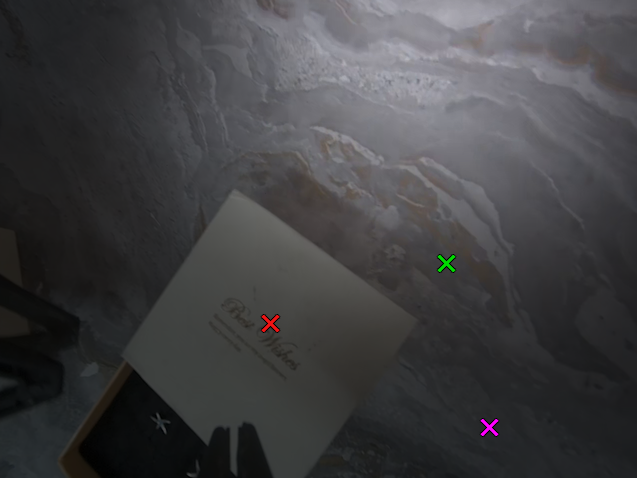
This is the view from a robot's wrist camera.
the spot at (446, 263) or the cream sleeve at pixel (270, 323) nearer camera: cream sleeve at pixel (270, 323)
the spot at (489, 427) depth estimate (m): 0.167
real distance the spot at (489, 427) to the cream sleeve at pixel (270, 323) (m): 0.108
